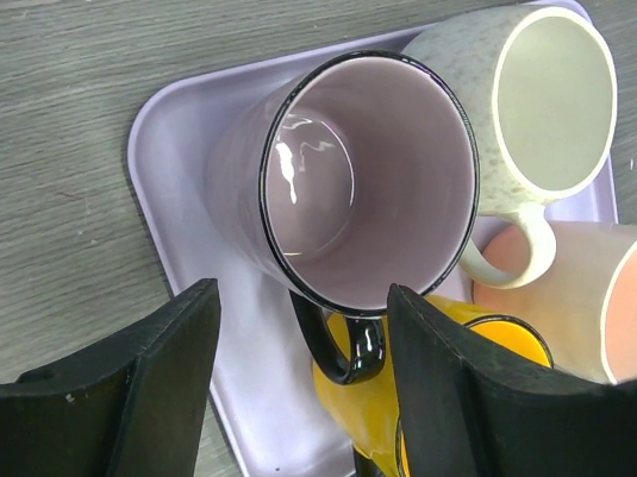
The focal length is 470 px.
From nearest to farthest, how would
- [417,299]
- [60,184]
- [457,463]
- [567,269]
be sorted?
[457,463]
[417,299]
[60,184]
[567,269]

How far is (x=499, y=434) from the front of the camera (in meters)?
0.062

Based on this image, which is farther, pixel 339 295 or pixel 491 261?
pixel 491 261

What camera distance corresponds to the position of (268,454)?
245 mm

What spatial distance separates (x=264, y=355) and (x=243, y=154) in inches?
4.78

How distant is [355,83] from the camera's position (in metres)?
0.170

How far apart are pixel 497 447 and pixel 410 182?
147mm

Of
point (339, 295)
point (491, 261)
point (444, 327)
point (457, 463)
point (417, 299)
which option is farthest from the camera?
point (491, 261)

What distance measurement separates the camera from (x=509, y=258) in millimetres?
285

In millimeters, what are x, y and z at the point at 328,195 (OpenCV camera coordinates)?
(5, -22, 237)

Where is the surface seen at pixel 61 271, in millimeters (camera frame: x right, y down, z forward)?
(-109, 14, 194)

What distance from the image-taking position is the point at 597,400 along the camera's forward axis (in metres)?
0.044

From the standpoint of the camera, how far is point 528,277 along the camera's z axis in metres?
0.214

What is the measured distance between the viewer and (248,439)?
23.9 cm

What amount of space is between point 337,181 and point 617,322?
190mm

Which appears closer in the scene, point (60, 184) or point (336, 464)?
point (60, 184)

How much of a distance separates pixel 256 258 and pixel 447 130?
8.5 cm

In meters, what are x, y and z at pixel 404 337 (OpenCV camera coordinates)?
(0.022, 0.025, 0.120)

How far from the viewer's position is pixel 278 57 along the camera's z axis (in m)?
0.228

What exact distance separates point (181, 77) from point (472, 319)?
0.163 m

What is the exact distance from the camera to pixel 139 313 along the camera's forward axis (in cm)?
21.0

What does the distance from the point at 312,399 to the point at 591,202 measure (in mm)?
248

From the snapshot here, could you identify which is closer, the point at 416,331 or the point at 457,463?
the point at 457,463
